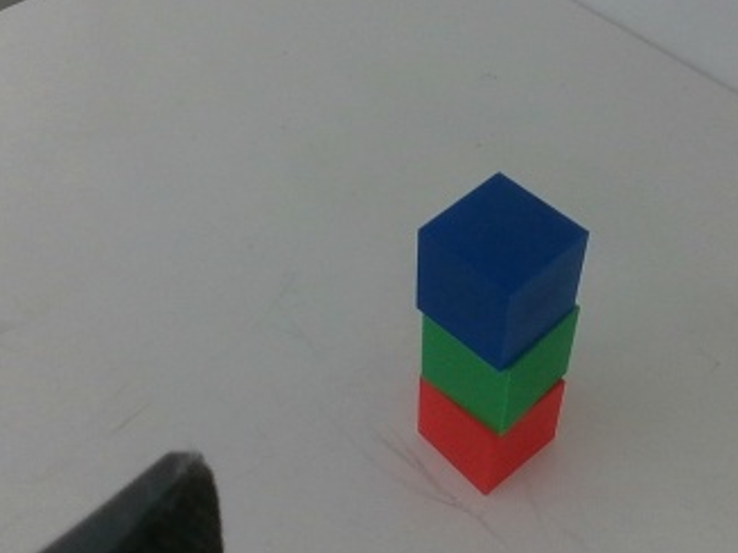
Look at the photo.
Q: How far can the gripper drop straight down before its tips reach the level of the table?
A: 350mm.
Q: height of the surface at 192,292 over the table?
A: 0mm.
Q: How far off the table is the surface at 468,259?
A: 155mm.
